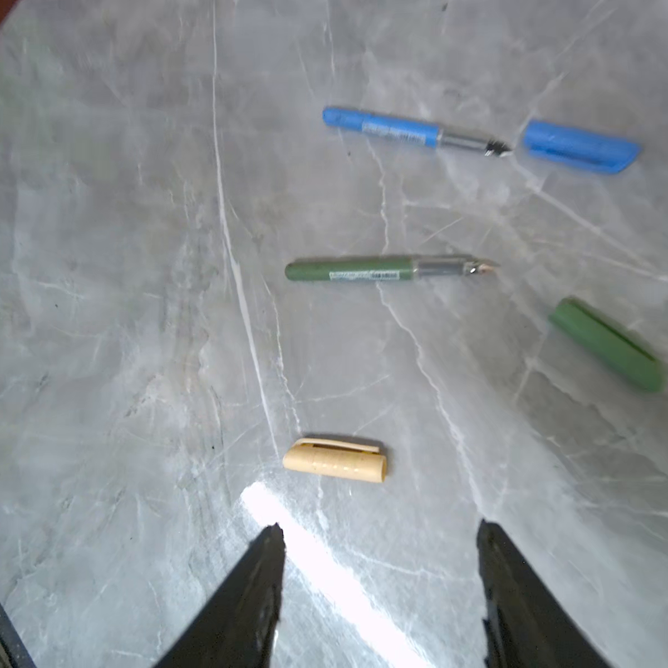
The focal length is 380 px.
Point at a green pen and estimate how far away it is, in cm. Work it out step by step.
Location: (390, 268)
Opposite edges: (285, 269), (495, 267)
Apparent span = √((495 - 285)² + (269 - 267)²) = 210 px
Physical span ≈ 12.5 cm
Distance = focal length · physical span / apparent span = 380 · 12.5 / 210 = 22.6 cm
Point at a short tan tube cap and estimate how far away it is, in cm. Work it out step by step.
Location: (316, 455)
Opposite edges: (288, 451), (386, 466)
Apparent span = √((386 - 288)² + (466 - 451)²) = 99 px
Physical span ≈ 5.7 cm
Distance = focal length · physical span / apparent span = 380 · 5.7 / 99 = 21.9 cm
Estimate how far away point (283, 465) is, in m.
0.223
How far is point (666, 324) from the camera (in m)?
0.189
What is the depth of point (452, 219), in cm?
22.4
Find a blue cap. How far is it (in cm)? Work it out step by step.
Location: (602, 154)
Opposite edges: (524, 136), (633, 160)
Apparent span = √((633 - 524)² + (160 - 136)²) = 112 px
Physical span ≈ 5.7 cm
Distance = focal length · physical span / apparent span = 380 · 5.7 / 112 = 19.3 cm
